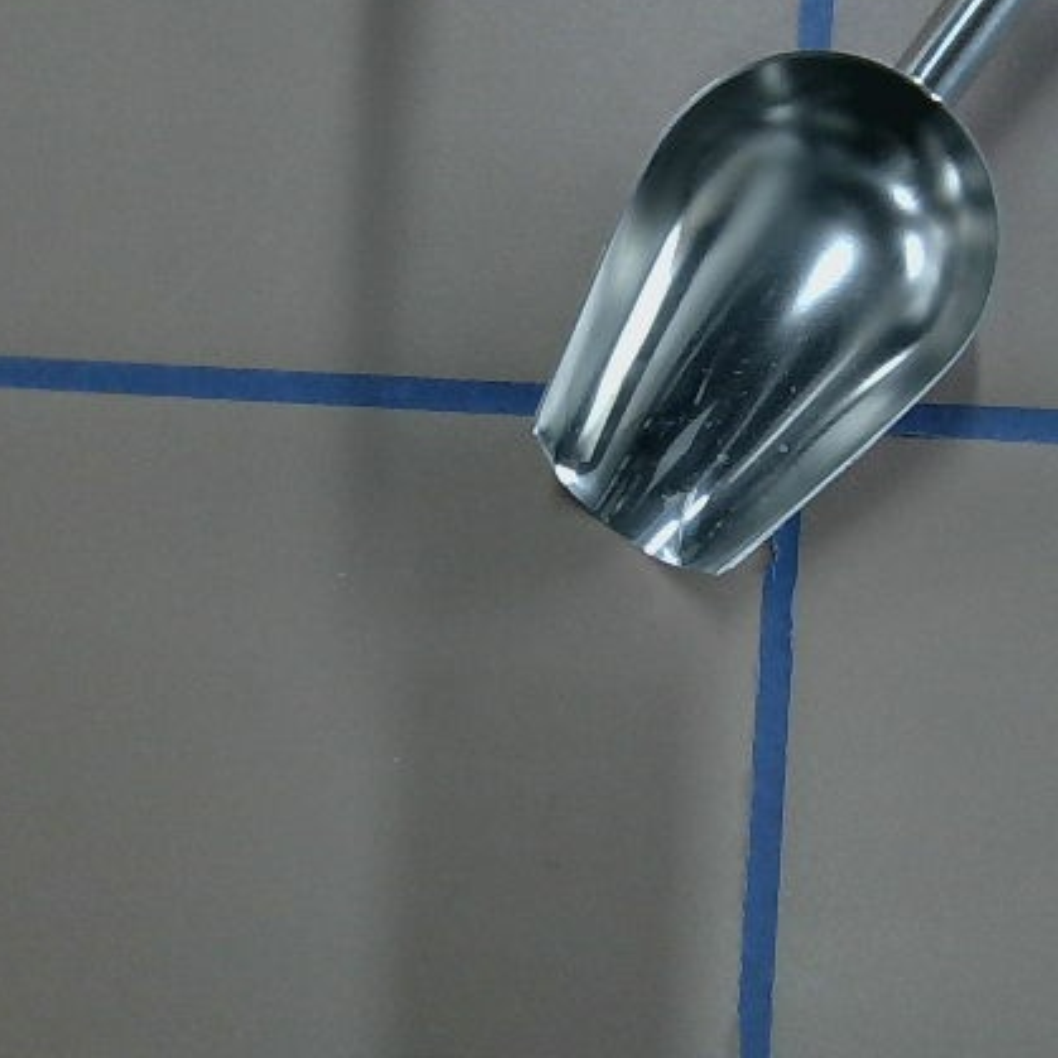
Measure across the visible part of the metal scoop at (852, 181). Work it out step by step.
Physical span ≈ 8.8 cm
Edge pixels: (693, 101), (996, 253)
Span in pixels = √((996 - 693)² + (253 - 101)²) = 339 px
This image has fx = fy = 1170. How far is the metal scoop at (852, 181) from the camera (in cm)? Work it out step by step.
Depth = focal length · physical span / span in pixels = 1170 · 8.8 / 339 = 30.4 cm
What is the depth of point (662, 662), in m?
0.346
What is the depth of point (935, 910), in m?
0.337
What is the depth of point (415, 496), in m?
0.355
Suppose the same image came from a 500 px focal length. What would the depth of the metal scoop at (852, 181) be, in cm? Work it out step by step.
Depth = focal length · physical span / span in pixels = 500 · 8.8 / 339 = 13.0 cm
